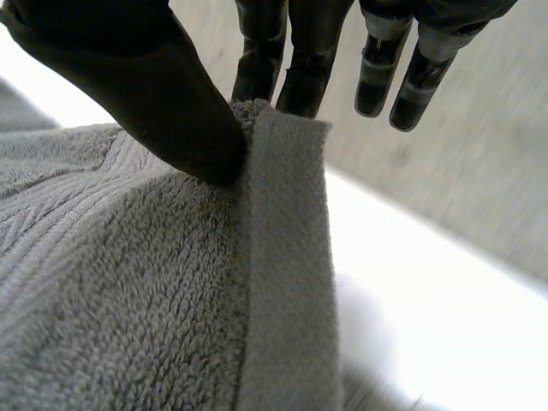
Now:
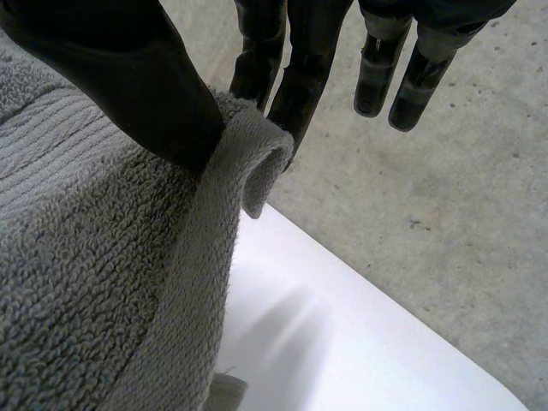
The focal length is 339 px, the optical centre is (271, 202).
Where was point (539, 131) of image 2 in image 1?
out of view
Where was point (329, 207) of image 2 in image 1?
[454, 196]
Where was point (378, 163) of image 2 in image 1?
[510, 140]
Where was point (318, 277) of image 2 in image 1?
[459, 276]
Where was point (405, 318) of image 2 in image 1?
out of view
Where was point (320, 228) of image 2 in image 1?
[447, 218]
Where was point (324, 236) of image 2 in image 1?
[452, 227]
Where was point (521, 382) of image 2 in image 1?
out of view
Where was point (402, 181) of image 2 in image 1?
[547, 156]
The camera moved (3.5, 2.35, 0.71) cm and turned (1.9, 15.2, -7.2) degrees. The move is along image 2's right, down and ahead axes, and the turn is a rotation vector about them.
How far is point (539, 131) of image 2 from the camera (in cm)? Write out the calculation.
Same point in image 1: out of view, so can't triangulate
Depth by eye ~ 41.1 cm
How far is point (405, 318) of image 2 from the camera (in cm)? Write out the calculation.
Same point in image 1: out of view, so can't triangulate
Depth by eye ~ 43.9 cm
